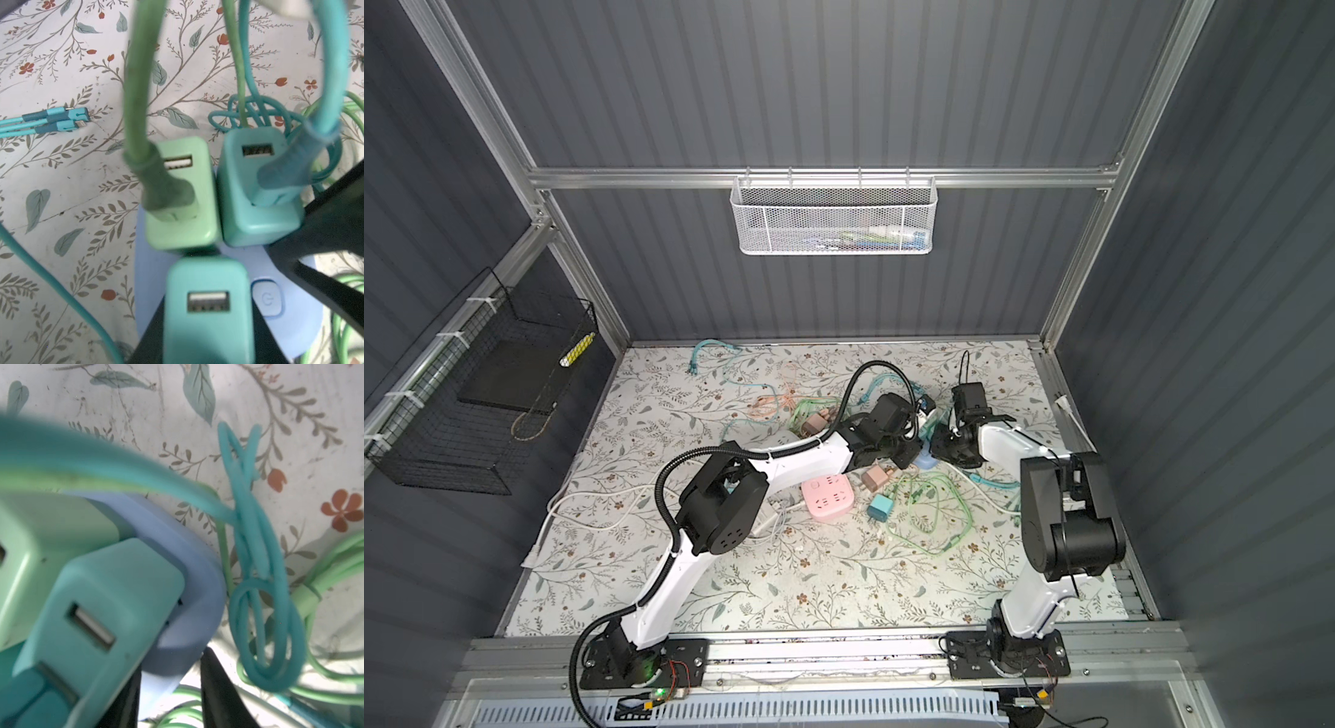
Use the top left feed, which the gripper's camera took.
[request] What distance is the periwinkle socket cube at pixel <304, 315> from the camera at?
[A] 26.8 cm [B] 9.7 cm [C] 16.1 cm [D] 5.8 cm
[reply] B
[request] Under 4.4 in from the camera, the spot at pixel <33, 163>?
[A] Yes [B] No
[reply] B
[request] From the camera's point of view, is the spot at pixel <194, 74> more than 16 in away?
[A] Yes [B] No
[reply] B
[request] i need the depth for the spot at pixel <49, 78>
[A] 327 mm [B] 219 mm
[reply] B
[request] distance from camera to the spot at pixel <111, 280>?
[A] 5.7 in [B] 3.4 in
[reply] A
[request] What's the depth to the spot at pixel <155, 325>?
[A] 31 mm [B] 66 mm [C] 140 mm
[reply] B
